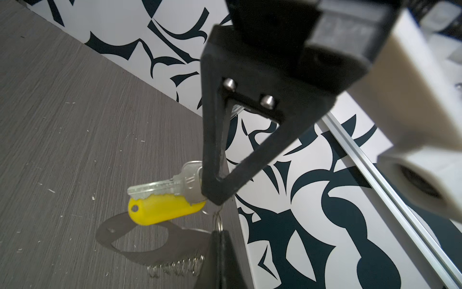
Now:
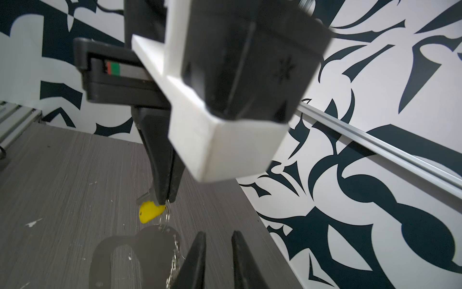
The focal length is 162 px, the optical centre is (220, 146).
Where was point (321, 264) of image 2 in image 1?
[274, 258]
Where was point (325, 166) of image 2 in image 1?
[316, 177]
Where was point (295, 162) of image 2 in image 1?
[289, 162]
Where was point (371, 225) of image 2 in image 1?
[333, 247]
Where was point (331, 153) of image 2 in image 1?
[328, 168]
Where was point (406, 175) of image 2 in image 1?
[388, 219]
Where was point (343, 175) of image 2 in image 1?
[329, 194]
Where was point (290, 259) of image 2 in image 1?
[248, 242]
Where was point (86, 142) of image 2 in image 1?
[73, 50]
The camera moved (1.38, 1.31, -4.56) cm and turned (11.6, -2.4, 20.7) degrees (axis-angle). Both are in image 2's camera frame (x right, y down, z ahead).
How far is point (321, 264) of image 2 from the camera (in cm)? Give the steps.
In image 1: (274, 258)
Lens distortion: small, but non-square pixels can throw off triangulation
Depth ≈ 47.2 cm
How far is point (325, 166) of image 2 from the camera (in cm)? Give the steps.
In image 1: (316, 177)
Lens distortion: small
Without the rotation = (316, 177) rotated by (-11.6, 2.4, -20.7) degrees = (340, 173)
Parallax in x = 340 - 325 = 15 px
Pixels from centre = 340 - 220 = 120 px
Depth = (focal length · move right - pixels from centre · move ahead) / parallax = (162 · 1.38 - 120 · (-4.56)) / 15 = (223.56 - (-547.2)) / 15 = 770.76 / 15 = 51.4 cm
